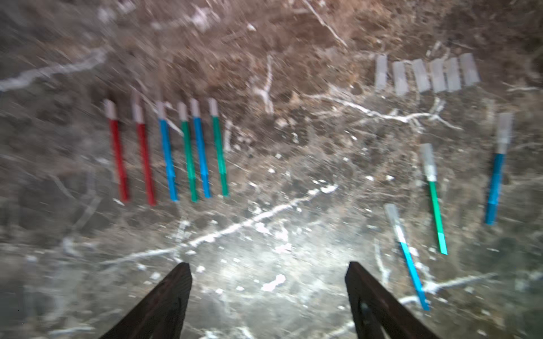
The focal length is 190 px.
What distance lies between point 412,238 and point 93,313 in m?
0.41

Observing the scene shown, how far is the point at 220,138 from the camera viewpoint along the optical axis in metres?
0.24

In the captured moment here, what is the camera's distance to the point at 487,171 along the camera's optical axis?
270 millimetres

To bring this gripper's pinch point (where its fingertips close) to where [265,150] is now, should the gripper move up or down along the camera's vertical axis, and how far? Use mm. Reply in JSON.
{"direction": "up", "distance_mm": 67}

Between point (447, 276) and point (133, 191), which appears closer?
point (133, 191)

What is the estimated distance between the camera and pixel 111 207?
0.23 metres

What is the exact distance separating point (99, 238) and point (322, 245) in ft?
0.91

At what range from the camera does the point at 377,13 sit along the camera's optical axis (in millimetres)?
261

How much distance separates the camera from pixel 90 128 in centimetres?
23.1

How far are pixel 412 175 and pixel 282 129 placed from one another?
0.19m

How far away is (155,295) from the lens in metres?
0.07

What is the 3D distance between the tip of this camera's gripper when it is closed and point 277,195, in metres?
0.15

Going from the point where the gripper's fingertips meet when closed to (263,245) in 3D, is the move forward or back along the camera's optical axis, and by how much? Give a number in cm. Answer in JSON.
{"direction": "forward", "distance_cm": 15.0}

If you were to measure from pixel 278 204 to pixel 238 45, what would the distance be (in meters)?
0.20

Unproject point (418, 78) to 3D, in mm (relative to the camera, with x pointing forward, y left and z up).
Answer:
(256, -206, 110)

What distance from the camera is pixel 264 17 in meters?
0.25

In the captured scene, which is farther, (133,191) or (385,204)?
(385,204)

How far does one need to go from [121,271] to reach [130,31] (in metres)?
0.28

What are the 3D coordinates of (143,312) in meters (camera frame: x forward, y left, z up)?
(0.065, 0.042, -0.048)

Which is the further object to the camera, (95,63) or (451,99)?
(451,99)

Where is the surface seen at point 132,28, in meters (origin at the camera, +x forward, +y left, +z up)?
(0.236, 0.166, 0.158)

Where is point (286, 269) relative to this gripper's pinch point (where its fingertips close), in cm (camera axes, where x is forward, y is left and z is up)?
(15.1, -2.5, -7.6)

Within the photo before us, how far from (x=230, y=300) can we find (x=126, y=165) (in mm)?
203

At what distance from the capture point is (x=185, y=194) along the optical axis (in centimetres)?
23.8

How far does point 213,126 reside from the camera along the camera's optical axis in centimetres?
23.8
